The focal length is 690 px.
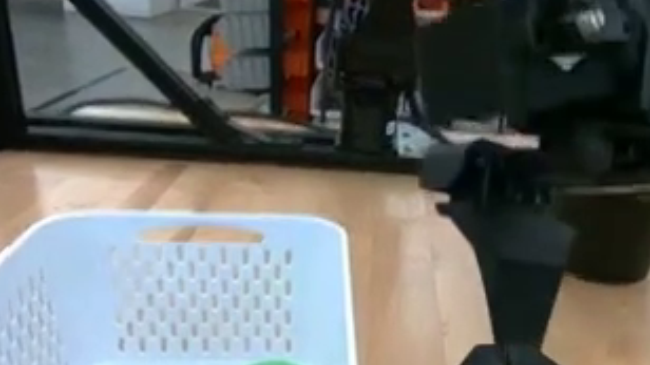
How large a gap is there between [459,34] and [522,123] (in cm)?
3.4

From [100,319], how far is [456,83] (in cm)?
24.0

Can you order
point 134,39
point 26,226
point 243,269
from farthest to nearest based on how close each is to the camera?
point 134,39, point 26,226, point 243,269

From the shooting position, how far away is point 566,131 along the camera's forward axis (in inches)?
8.56

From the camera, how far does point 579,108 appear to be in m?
0.196

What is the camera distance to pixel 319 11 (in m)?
2.530

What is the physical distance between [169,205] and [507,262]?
1.270 ft

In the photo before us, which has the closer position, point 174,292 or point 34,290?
point 34,290

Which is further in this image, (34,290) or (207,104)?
(207,104)

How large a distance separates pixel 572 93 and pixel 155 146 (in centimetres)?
57.5

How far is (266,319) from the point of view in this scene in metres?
0.367

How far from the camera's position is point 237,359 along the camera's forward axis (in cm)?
36.9

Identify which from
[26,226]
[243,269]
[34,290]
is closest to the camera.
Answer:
[34,290]

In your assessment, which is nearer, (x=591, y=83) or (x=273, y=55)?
(x=591, y=83)

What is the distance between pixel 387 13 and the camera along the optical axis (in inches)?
24.52

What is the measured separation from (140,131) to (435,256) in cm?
36.6

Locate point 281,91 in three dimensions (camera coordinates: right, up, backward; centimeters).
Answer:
(-14.9, 33.7, -268.1)

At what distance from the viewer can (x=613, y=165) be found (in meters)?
0.220

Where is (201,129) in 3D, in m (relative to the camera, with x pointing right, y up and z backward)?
(-0.119, 0.051, -0.719)

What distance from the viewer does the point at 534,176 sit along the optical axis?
0.824 feet

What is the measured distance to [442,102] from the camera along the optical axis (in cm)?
21.2

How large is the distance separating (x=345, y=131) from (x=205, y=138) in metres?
0.140

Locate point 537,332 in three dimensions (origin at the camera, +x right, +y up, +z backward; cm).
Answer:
(8.8, -6.2, -26.9)
